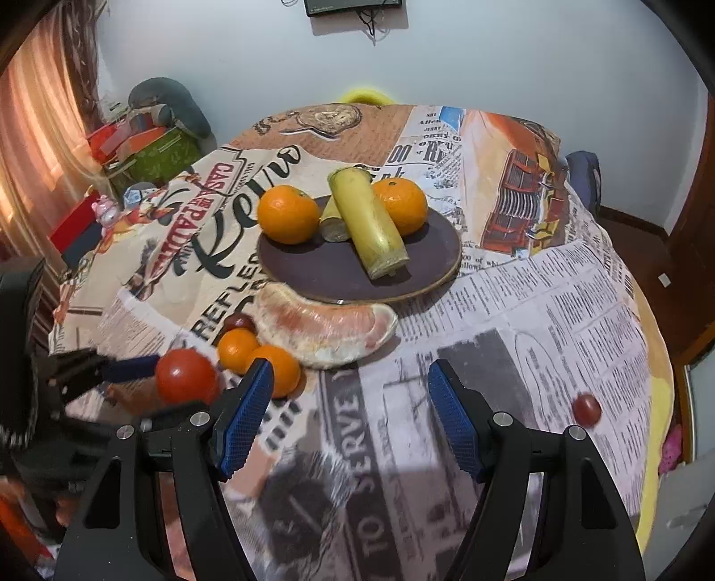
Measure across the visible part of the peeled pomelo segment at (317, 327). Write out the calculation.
Real size ≈ 4.4 cm
Endpoints: (310, 366), (323, 303)
Size in pixels = √((323 − 310)² + (366 − 303)²) = 64 px
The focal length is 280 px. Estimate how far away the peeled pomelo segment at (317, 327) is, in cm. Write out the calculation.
Distance = focal length × real size / size in pixels = 280 × 4.4 / 64 = 19.2 cm
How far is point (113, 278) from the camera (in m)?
0.280
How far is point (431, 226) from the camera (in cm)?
27.5
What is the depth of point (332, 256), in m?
0.258
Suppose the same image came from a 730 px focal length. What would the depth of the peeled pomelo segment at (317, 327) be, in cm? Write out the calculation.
Distance = focal length × real size / size in pixels = 730 × 4.4 / 64 = 50.2 cm
